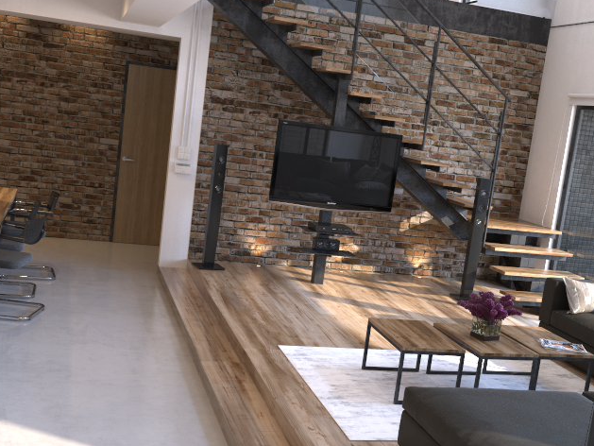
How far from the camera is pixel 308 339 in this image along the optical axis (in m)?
6.03

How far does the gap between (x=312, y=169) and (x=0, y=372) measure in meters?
3.49

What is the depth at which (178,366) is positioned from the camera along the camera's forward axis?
226 inches

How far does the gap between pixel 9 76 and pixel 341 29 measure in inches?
161

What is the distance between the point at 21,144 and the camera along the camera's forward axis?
965cm

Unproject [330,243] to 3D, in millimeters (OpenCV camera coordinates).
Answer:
(323, 193, 7913)

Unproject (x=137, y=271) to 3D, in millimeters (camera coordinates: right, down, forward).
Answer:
(-1622, 498, 8600)

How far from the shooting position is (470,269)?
8.13 meters

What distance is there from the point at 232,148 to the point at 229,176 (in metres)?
0.28

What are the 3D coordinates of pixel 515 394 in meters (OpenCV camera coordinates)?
(1.08, 0.85, 4.07)

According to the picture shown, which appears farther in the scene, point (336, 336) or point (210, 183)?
point (210, 183)

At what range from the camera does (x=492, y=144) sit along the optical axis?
26.6 feet

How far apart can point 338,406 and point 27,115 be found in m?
6.32

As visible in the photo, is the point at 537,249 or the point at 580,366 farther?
the point at 537,249

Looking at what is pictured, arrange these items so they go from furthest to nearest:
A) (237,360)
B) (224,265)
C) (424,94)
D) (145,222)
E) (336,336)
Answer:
1. (145,222)
2. (224,265)
3. (424,94)
4. (336,336)
5. (237,360)

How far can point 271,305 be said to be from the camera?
22.8 feet

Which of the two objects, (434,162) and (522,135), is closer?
(434,162)

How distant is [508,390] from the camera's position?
4.14 m

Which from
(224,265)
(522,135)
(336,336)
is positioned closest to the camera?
(336,336)

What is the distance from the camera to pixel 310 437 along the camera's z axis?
421cm

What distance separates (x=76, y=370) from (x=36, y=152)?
193 inches

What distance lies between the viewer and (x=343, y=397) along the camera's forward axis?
4.86m

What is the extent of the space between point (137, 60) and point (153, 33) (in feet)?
5.67
